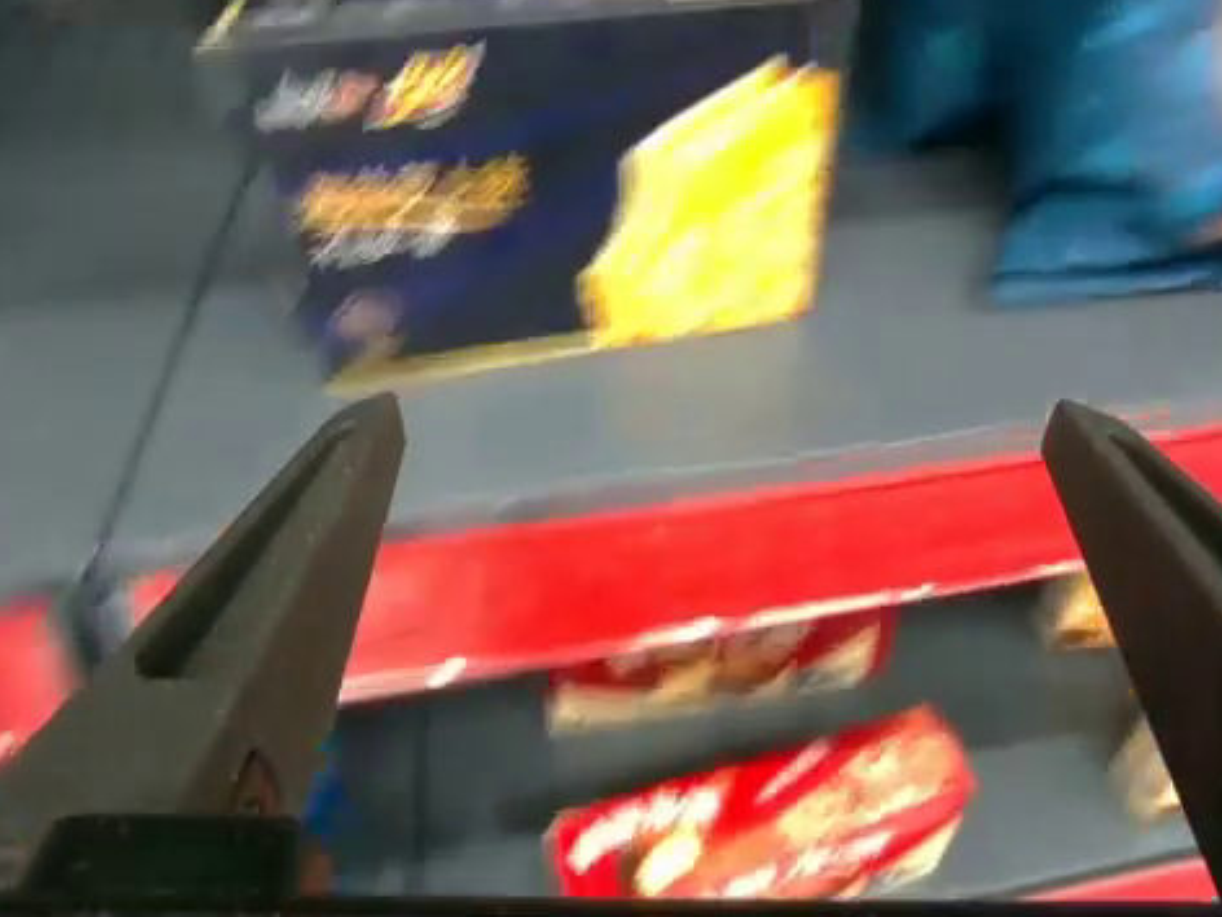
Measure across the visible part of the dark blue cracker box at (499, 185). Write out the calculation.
Actual size ~ 17.1 cm
Endpoints: (278, 185), (827, 185)
Size in the image = 827 - 278 = 549 px
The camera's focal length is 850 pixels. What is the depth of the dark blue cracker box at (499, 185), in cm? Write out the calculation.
Distance from the camera = focal length * actual size / size in the image = 850 * 17.1 / 549 = 26.5 cm
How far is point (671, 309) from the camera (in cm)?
30.7
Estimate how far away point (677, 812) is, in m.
0.491
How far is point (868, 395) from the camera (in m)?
0.279
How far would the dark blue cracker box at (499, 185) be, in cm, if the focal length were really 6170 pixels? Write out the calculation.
Distance from the camera = focal length * actual size / size in the image = 6170 * 17.1 / 549 = 192.2 cm
